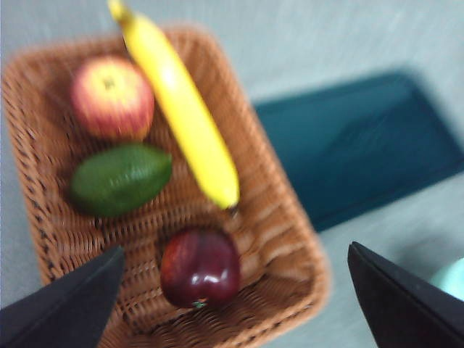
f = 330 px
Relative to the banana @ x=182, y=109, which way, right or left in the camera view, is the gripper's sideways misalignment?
right
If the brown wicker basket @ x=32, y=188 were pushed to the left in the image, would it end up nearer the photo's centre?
no
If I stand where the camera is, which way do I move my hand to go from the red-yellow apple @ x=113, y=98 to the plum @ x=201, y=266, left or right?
right
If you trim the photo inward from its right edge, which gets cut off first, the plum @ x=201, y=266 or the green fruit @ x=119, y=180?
the plum
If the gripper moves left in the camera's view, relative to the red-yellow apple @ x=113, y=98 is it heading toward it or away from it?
toward it
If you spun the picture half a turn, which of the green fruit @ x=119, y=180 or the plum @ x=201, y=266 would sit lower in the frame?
the green fruit
